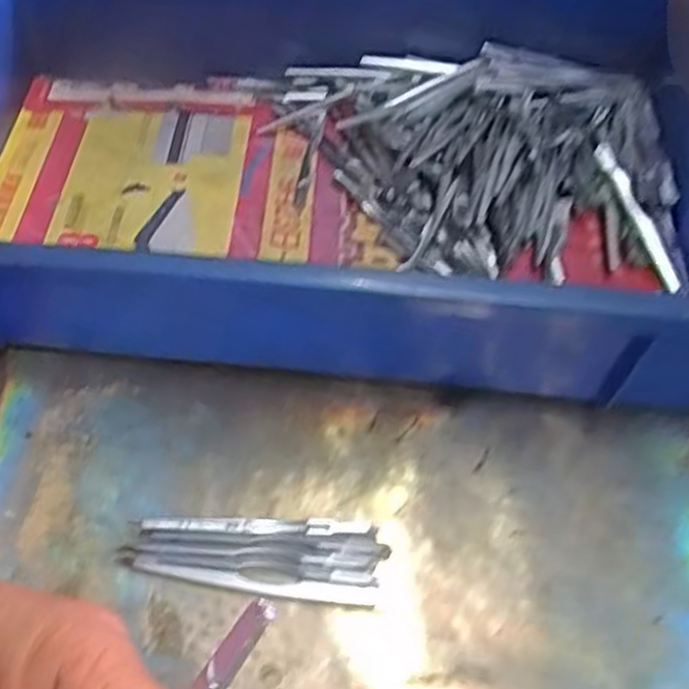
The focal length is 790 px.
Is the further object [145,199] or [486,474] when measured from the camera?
[145,199]

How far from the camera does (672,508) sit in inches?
15.15

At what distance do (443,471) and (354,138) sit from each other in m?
0.240

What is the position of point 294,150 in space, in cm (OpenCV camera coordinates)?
(-3.7, -11.8, 52.5)

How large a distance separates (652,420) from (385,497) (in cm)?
13.5

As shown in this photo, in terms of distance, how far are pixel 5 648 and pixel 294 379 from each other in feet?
0.815

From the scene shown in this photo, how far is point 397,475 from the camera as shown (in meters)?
0.379

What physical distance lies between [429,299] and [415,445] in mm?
75

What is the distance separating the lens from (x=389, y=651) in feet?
1.054

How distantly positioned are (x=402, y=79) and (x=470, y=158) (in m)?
0.083

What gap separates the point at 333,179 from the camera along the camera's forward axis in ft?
1.666

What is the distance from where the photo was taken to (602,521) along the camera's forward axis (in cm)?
37.7

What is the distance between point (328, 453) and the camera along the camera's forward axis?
0.385 metres

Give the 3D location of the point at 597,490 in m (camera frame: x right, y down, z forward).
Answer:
(0.108, 0.069, 0.387)

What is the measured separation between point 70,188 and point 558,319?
292mm

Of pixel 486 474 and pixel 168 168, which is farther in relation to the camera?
pixel 168 168

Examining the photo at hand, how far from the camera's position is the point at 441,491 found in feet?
1.238

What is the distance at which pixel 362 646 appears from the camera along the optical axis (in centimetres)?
32.2

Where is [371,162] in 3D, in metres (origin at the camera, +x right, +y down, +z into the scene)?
(0.010, -0.107, 0.521)

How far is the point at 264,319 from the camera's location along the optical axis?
0.370 m
